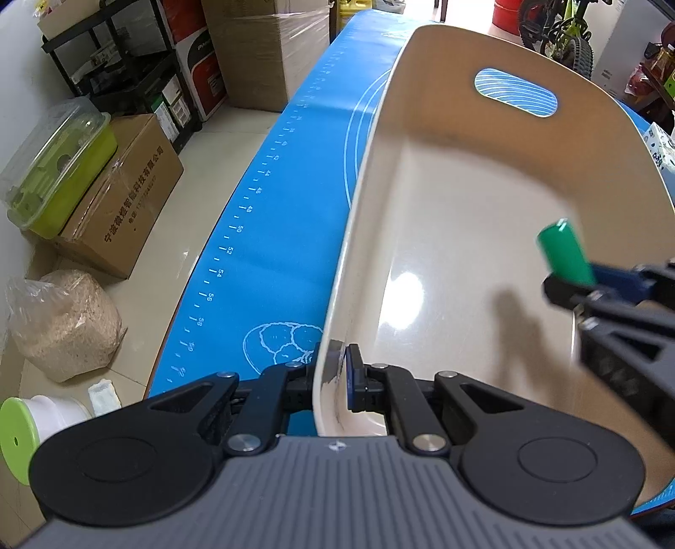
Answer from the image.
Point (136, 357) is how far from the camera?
616 mm.
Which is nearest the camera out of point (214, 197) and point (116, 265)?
Point (116, 265).
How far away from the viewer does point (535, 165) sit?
248 mm.
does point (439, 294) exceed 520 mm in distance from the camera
No.
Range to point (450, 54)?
194 mm.
